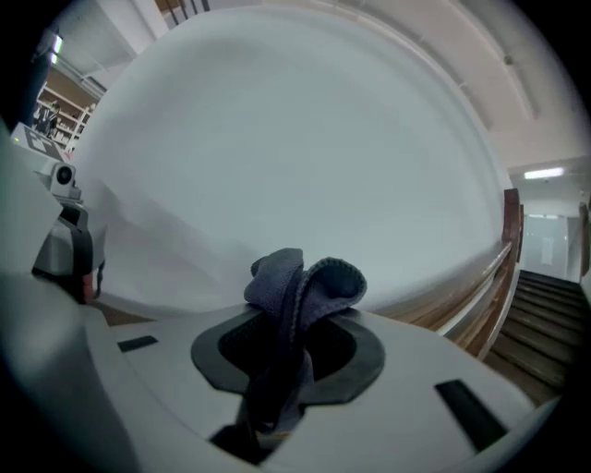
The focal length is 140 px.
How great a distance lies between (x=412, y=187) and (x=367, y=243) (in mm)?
151

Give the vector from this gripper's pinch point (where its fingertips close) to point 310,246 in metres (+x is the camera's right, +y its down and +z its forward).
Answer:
(0.029, -0.036, 0.090)

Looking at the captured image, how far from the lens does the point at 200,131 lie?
0.161m

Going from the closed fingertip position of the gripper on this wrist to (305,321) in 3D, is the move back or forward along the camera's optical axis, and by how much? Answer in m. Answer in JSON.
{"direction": "back", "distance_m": 0.022}

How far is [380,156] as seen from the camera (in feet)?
0.662

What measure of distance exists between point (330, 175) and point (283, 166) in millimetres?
69

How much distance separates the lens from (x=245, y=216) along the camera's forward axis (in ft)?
0.598

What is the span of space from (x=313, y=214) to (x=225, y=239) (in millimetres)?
127

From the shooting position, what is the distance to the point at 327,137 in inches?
7.40

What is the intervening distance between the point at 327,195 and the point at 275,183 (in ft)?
0.247

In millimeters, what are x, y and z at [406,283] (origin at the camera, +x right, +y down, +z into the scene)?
(222, 98, 226)

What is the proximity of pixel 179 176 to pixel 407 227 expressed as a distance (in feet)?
1.282

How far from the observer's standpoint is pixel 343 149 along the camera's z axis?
0.631 ft

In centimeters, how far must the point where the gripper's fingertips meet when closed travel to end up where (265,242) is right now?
9.8

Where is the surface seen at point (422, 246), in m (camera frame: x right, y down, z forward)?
(0.260, 0.025, 0.227)

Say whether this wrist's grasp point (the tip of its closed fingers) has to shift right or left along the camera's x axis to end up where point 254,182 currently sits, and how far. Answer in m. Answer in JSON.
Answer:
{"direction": "left", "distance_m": 0.049}

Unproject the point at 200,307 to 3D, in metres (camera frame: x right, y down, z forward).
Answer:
(-0.150, 0.116, 0.182)

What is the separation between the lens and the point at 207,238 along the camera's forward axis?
0.178 metres

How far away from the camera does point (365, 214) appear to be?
20.4 centimetres

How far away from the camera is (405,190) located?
0.699 ft

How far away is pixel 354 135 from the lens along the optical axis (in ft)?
0.633

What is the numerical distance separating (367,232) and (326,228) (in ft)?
0.234
